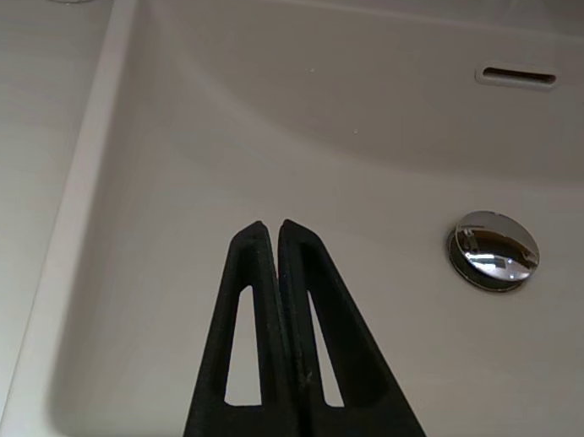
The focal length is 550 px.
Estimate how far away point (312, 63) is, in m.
0.42
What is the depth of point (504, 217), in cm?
44.7
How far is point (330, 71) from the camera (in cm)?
42.1
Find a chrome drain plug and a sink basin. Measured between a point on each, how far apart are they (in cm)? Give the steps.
Chrome drain plug: pixel (492, 250), depth ≈ 42.9 cm
Sink basin: pixel (342, 95), depth ≈ 43.3 cm
Difference across the image ≈ 16.9 cm
Depth difference = 43.3 − 42.9 = 0.4 cm
Distance = √(difference across the image² + depth difference²) = √(16.9² + 0.4²) = 16.9 cm
